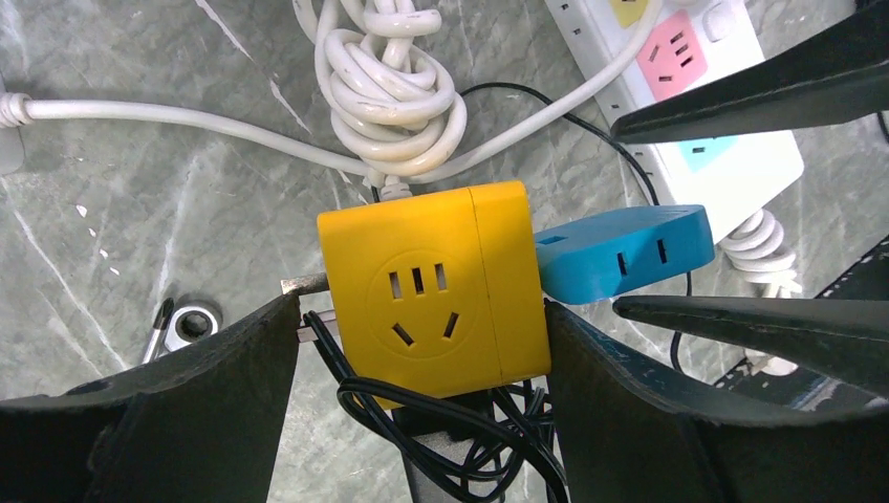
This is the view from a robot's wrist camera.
For the next grasp on the white power strip at [727, 175], shift left or shift right?
A: left B: right
Answer: B
In a straight line, how far is the plug at [430, 259] from the fingertips?
A: 3.0 cm B: 1.7 cm C: 0.9 cm
Answer: A
